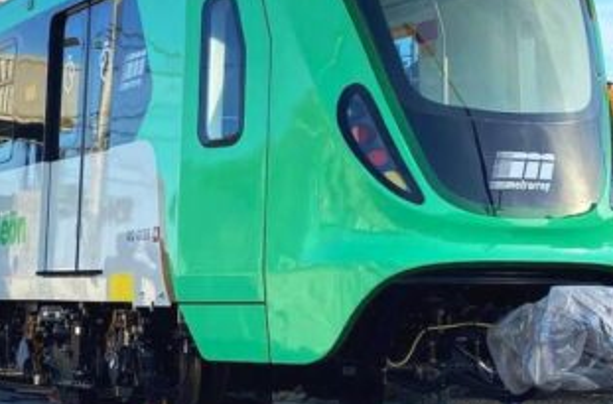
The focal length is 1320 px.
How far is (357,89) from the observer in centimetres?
638

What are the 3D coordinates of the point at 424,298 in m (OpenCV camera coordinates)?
(0.60, 0.50, 6.84)

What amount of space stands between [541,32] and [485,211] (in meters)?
1.12

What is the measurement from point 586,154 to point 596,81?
461mm

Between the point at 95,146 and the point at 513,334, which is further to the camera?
the point at 95,146

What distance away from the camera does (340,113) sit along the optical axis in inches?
250

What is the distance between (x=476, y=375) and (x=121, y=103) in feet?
8.42

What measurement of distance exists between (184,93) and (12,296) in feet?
8.36

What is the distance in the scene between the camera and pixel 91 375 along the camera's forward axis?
8.43 metres

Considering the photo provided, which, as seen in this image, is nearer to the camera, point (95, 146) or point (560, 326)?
point (560, 326)

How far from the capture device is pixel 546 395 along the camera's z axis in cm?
691

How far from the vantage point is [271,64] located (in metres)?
6.63

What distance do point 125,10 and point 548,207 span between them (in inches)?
110

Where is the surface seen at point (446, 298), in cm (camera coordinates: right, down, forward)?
(72, 50, 691)

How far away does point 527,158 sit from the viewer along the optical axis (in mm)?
6590

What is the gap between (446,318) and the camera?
707cm

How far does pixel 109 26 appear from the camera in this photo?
26.2ft

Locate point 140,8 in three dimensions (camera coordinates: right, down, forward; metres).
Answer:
(-0.95, -1.11, 7.55)

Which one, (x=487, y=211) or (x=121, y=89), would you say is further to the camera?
(x=121, y=89)

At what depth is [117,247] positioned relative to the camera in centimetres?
749

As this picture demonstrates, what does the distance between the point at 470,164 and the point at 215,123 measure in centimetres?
137
